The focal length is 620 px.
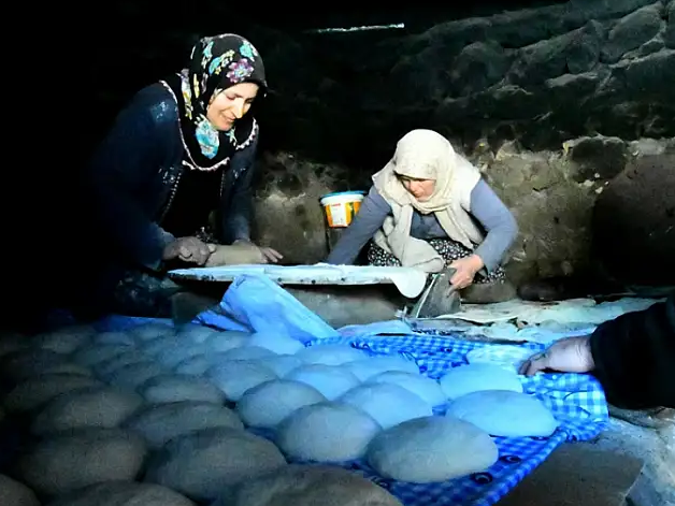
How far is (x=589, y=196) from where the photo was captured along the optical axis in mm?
3630

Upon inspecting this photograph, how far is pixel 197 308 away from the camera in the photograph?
2.10 metres

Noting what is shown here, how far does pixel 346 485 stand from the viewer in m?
0.82

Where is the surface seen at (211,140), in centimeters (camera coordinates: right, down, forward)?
(-50, -46, 257)

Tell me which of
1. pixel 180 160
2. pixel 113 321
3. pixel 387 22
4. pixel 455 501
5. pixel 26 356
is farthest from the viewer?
pixel 387 22

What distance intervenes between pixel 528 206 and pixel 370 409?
282cm

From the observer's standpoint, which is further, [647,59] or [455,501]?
[647,59]

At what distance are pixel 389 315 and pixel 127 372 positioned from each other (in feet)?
3.18

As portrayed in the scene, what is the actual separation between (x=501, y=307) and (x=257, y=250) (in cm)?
113

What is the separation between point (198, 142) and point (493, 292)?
1.65 meters

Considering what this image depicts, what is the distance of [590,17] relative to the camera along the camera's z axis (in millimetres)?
3198

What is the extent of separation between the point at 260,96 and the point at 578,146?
2.01m

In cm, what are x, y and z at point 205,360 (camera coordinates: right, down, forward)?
(-30, 25, 149)

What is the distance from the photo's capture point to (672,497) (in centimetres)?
94

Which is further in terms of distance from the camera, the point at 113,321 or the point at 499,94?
the point at 499,94

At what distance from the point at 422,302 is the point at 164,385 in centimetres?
110

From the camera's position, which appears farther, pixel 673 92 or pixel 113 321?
pixel 673 92

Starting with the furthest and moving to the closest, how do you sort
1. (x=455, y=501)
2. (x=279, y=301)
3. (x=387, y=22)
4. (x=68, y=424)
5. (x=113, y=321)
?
(x=387, y=22)
(x=113, y=321)
(x=279, y=301)
(x=68, y=424)
(x=455, y=501)

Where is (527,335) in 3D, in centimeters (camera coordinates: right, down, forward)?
(56, 25, 178)

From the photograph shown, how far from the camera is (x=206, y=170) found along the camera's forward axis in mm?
2643

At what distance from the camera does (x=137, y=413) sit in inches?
46.4

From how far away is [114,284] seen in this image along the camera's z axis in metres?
2.36

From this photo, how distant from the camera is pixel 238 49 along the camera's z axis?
242 centimetres
